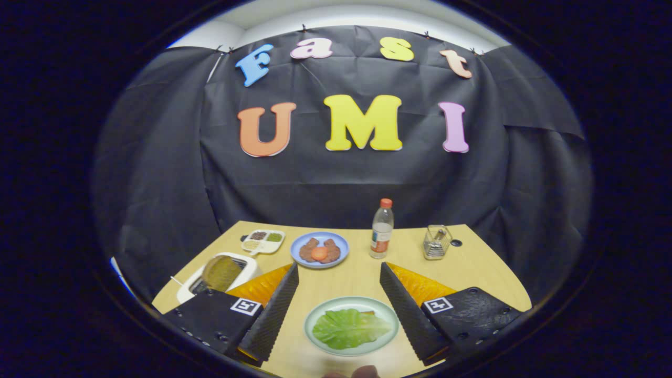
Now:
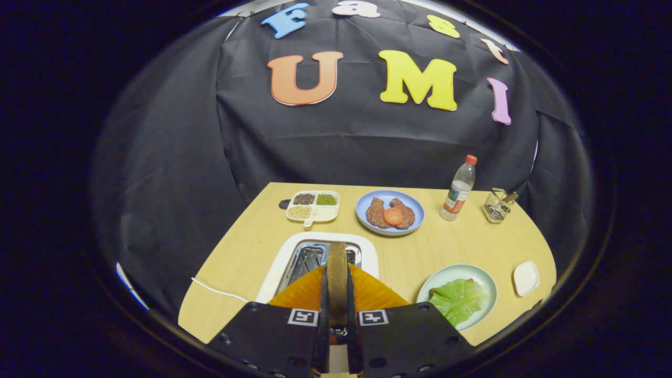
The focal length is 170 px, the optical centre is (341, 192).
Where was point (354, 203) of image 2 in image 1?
[292, 241]
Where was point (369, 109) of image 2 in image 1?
[317, 159]
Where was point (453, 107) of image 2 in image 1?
[398, 146]
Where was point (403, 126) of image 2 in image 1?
[348, 172]
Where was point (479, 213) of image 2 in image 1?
[417, 250]
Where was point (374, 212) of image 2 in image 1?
[305, 249]
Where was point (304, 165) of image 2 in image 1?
[266, 207]
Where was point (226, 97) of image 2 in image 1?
[207, 145]
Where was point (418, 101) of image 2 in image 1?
[361, 146]
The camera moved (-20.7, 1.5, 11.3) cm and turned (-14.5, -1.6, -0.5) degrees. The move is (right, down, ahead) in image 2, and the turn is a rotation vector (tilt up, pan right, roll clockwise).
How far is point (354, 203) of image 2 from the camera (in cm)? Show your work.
Same point in image 1: (292, 241)
Lens distortion: too large to triangulate
Depth ≈ 55.4 cm
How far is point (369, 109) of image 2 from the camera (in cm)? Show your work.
Same point in image 1: (317, 159)
Lens distortion: too large to triangulate
Depth ≈ 60.6 cm
